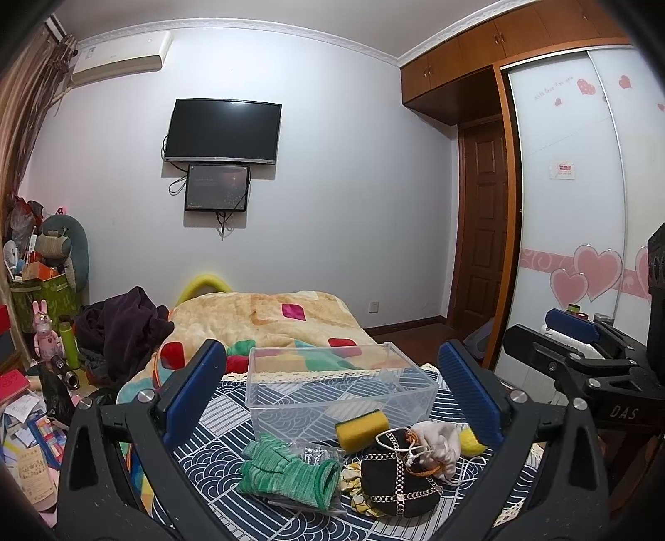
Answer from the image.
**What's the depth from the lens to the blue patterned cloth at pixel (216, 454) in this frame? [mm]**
Around 227 mm.

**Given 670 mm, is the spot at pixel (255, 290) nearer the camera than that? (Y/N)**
N.

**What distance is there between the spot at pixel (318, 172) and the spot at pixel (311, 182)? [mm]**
Around 87 mm.

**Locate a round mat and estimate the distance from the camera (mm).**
I can't answer that: there isn't a round mat in the photo.

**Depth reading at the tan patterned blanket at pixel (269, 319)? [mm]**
Around 812 mm.

